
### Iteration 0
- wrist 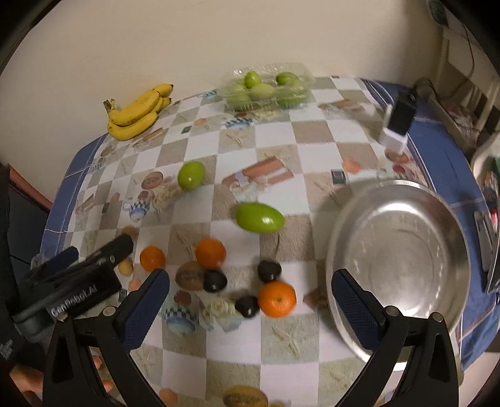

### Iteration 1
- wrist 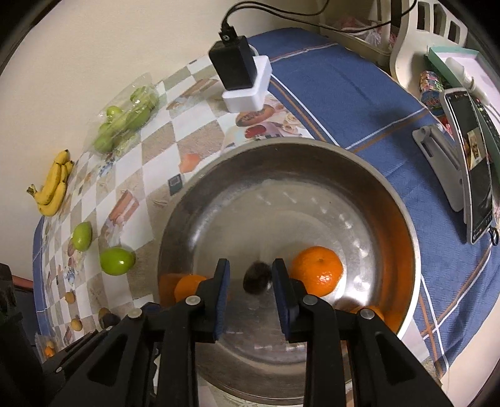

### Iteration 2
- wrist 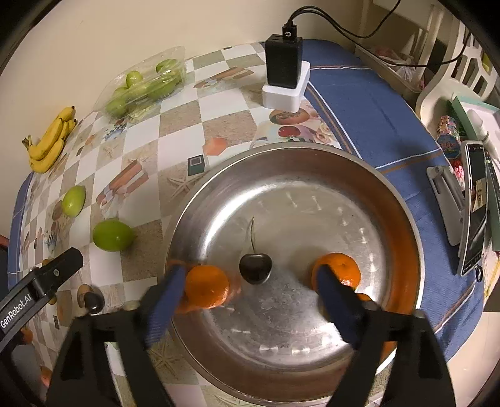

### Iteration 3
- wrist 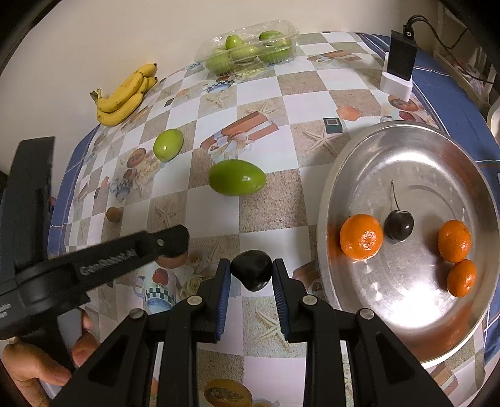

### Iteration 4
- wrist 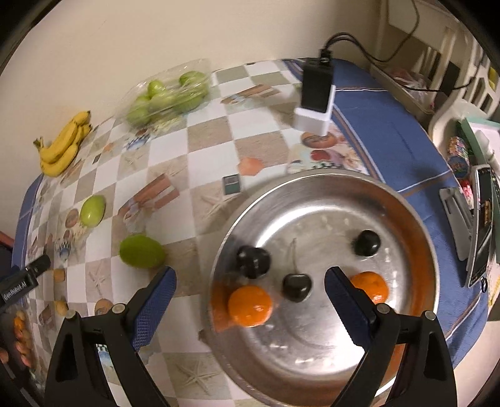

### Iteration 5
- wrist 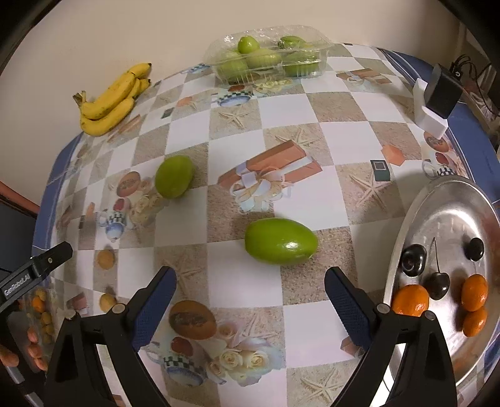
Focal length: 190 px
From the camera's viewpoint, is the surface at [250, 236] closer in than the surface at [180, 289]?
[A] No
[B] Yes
B
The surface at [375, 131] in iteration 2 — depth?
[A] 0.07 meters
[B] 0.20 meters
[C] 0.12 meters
B
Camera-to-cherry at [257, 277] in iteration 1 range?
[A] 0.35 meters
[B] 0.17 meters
B
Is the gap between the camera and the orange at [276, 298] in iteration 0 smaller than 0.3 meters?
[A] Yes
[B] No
A
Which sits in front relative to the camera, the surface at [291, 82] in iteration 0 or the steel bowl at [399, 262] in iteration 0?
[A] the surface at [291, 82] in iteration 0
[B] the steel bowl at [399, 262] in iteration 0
B
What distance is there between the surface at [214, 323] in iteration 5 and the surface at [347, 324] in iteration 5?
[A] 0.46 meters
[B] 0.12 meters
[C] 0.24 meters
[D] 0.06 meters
B
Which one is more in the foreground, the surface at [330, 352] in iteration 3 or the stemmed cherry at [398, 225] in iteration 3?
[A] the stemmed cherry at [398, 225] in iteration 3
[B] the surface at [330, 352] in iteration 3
B
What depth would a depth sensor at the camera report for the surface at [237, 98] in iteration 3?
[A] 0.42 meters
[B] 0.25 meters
B
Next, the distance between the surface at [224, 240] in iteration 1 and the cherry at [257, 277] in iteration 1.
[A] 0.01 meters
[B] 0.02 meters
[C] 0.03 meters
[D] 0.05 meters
D
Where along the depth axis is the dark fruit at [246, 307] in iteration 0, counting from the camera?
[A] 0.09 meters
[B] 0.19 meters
B
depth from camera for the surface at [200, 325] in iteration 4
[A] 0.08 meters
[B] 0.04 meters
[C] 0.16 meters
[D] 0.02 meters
C
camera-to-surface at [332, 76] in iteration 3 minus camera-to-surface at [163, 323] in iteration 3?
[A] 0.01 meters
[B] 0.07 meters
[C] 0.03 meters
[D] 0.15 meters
D
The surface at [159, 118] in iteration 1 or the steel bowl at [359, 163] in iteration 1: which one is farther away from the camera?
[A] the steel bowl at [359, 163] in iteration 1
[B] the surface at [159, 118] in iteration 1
B
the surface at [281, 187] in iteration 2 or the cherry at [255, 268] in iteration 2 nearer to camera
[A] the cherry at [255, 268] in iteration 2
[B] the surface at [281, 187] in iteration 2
A
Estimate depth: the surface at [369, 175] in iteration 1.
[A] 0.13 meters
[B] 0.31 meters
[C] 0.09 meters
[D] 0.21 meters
A
